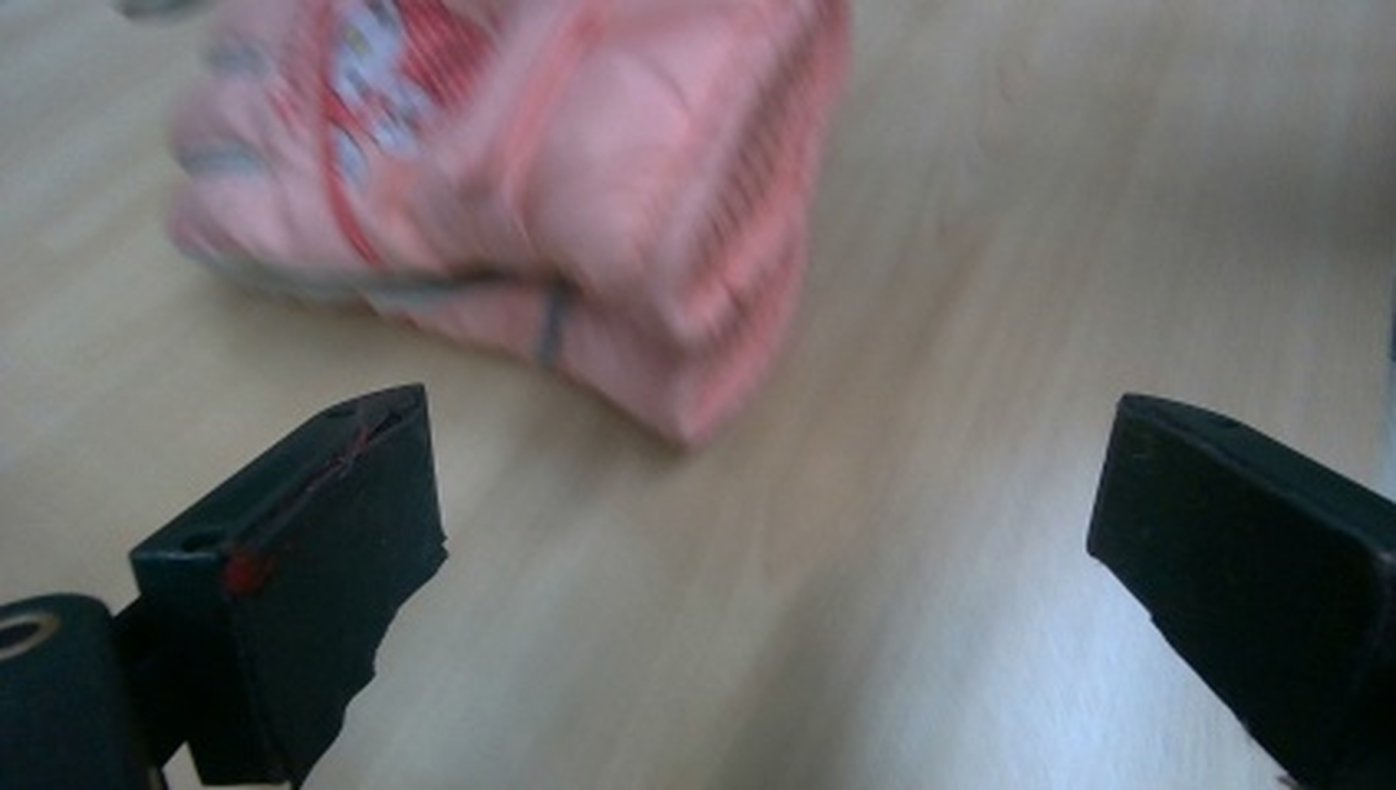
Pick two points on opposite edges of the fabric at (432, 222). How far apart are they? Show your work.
Actual size ≈ 18.2 cm
Edges: (169, 222), (805, 222)
Apparent size = 805 − 169 = 636 px
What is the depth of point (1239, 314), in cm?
21.7
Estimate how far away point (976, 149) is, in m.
0.261
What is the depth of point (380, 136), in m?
0.187
